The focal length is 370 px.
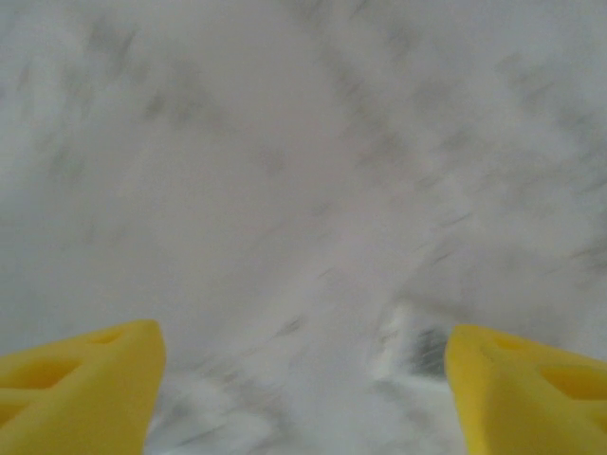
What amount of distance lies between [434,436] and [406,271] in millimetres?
131

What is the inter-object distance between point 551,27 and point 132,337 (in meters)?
0.421

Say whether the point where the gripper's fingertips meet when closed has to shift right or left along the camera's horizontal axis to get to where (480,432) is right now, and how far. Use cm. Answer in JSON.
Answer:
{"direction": "right", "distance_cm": 3.7}

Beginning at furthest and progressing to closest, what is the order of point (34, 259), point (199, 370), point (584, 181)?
1. point (584, 181)
2. point (199, 370)
3. point (34, 259)

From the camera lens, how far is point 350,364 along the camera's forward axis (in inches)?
9.49

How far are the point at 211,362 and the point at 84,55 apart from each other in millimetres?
164

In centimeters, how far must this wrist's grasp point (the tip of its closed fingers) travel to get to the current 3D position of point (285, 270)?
12.4

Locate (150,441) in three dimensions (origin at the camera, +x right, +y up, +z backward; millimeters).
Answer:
(-77, -109, -187)

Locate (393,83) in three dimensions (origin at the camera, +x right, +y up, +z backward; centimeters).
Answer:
(6.2, 9.7, -25.3)

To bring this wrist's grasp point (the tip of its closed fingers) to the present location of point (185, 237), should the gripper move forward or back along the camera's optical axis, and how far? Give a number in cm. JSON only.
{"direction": "forward", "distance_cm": 9.7}

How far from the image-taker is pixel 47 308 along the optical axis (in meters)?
0.166

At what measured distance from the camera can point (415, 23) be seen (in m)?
0.261

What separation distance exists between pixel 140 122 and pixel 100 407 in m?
0.148

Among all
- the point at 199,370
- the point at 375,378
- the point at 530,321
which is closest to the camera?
the point at 199,370

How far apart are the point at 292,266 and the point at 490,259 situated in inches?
7.08

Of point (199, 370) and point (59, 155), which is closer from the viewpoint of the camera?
point (59, 155)

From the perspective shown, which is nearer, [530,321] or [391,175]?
[391,175]

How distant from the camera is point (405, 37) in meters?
0.257

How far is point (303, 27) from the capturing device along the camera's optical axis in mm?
221

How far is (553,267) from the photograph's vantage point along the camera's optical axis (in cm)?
34.3

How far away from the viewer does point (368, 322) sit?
0.247 meters

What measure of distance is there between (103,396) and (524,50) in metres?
0.384

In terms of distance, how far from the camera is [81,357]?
2.80 inches

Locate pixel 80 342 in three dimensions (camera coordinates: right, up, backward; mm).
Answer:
(-47, -25, -78)

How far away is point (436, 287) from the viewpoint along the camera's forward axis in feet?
0.903

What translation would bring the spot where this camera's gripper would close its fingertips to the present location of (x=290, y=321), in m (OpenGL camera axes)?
(-0.008, -0.027, -0.126)
